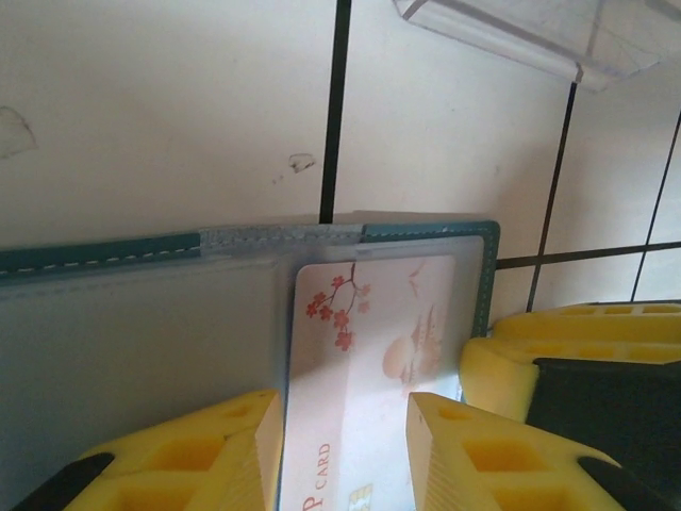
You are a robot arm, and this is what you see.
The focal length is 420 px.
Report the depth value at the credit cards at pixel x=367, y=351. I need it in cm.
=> 12.0
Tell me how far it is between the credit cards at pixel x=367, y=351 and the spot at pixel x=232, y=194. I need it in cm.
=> 5.9
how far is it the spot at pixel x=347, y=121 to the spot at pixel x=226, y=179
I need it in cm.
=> 3.3
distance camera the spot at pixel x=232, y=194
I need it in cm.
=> 9.0
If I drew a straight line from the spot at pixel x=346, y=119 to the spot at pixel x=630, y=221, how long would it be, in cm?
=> 17.2
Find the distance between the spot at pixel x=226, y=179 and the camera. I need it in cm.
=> 8.8
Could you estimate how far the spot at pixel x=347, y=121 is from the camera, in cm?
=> 10.1
